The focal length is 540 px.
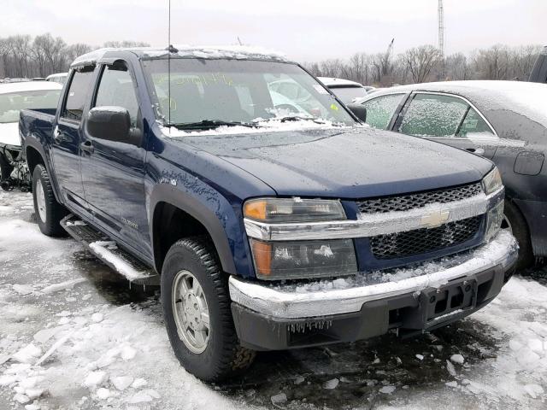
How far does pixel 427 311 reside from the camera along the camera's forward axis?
2561 millimetres

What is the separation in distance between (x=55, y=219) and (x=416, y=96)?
3927 mm

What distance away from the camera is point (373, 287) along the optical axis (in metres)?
2.46

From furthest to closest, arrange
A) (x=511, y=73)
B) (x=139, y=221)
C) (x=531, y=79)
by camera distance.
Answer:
1. (x=511, y=73)
2. (x=531, y=79)
3. (x=139, y=221)

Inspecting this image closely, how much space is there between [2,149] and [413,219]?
750 centimetres

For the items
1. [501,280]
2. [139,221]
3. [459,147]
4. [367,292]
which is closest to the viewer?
[367,292]

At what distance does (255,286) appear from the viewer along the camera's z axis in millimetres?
2451

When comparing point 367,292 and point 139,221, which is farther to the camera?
point 139,221

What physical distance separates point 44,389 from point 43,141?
10.3ft

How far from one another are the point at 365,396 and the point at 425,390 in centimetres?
34

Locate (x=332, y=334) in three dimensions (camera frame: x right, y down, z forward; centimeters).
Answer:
(27, 59, 248)

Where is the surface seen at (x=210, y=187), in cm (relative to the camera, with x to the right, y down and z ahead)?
(-31, -9, 266)

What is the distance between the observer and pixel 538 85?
15.9 ft

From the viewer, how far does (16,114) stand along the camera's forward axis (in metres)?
9.11

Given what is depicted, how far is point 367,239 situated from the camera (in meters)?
2.52

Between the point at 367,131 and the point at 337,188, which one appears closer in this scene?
the point at 337,188

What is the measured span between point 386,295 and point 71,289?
2.99 m

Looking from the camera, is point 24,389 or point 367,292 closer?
point 367,292

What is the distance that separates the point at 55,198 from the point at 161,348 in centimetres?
280

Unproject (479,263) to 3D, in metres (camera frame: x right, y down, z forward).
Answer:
(1.07, 0.30, 2.80)

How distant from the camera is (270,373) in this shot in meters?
3.10

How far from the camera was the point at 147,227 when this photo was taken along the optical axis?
134 inches

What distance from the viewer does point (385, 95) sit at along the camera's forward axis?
18.5 ft
